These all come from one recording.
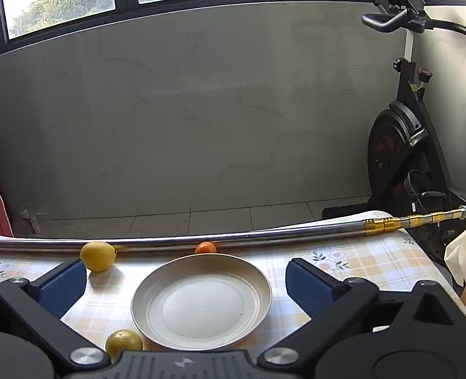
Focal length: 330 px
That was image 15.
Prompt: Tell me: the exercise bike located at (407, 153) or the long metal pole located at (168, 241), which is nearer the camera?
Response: The long metal pole

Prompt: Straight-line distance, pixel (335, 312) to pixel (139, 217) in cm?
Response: 167.9 centimetres

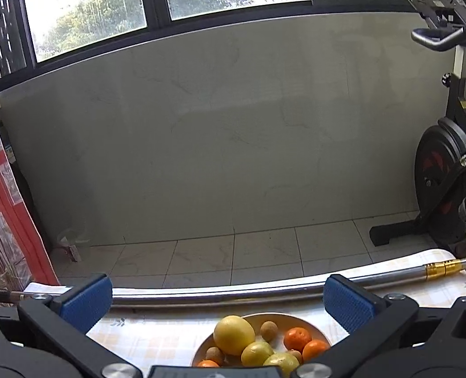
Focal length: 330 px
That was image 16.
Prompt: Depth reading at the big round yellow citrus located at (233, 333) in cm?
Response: 42.1 centimetres

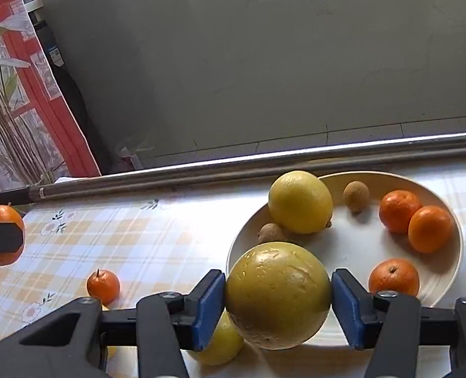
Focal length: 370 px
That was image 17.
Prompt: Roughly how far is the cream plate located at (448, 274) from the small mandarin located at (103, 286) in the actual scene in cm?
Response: 30.8 centimetres

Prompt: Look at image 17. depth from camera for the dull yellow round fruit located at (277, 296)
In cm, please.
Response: 11.8 centimetres

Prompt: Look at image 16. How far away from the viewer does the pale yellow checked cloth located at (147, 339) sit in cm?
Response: 49.2 centimetres

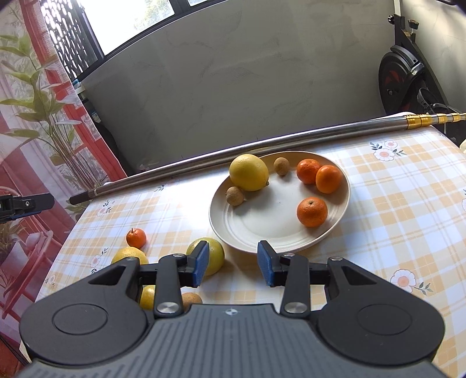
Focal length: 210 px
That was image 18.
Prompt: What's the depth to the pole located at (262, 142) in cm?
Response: 40.5 centimetres

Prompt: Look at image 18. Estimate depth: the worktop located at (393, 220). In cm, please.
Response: 21.1 centimetres

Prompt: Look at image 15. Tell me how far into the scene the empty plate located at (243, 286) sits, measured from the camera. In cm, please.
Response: 47.7 centimetres

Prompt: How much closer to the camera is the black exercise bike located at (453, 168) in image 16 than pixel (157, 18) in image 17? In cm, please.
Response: 41.0 centimetres

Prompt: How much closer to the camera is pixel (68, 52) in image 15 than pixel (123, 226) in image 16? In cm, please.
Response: 36.1 centimetres

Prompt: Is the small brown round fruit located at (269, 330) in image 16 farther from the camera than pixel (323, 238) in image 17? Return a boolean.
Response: True

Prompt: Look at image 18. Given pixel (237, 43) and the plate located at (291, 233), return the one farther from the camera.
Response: Pixel (237, 43)

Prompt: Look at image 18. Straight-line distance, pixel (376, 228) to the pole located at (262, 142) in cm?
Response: 26.1 centimetres

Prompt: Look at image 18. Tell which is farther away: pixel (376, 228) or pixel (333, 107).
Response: Pixel (333, 107)

